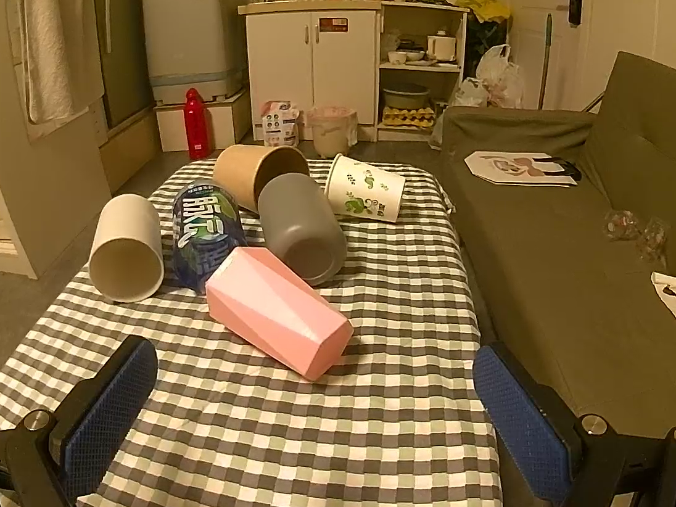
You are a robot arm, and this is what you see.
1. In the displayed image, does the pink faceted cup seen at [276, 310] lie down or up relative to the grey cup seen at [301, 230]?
down
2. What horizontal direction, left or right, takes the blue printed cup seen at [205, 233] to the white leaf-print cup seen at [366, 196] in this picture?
right
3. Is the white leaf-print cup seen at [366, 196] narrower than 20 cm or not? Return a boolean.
True
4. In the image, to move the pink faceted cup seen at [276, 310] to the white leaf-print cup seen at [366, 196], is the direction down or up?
up
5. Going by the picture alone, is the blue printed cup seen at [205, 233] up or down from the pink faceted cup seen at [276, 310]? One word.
up
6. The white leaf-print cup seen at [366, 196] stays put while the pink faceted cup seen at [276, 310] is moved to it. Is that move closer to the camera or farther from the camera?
farther
